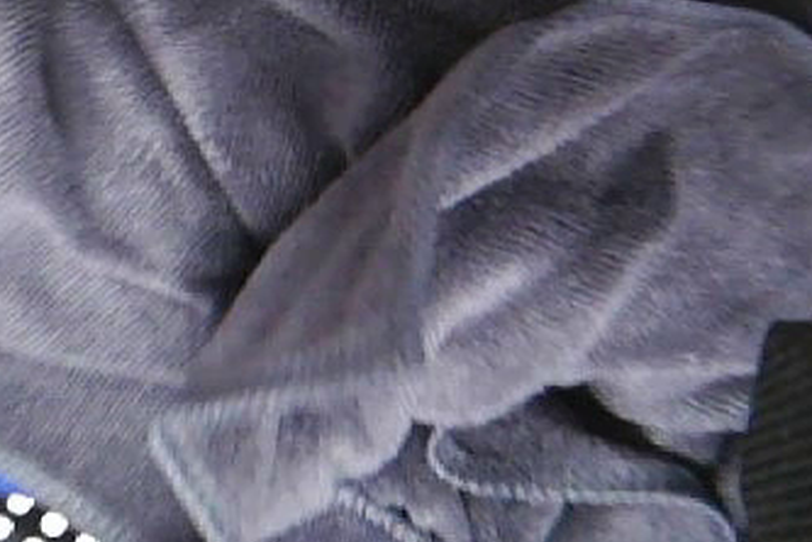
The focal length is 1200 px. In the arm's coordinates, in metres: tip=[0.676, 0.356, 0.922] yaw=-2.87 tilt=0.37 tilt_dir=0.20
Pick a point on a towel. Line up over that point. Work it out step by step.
Towel: pixel (354, 54)
Where the gripper would land: (431, 174)
Gap right in the image ≈ -0.023 m
Gap up in the image ≈ 0.005 m
Image right, in the arm's axes = (cos(yaw), sin(yaw)) = (cos(-2.87), sin(-2.87)) = (-0.963, -0.268)
Image up, in the arm's axes = (-sin(yaw), cos(yaw)) = (0.268, -0.963)
Move = gap right · image right + gap up · image up = -0.023 · (-0.963, -0.268) + 0.005 · (0.268, -0.963) = (0.023, 0.001) m
Target = tip + move = (0.676, 0.356) + (0.023, 0.001) = (0.699, 0.357) m
Distance to move = √(0.023² + 0.001²) = 0.023 m
Lined up before moving (within 0.02 m)? 0.023 ≥ 0.02, so no
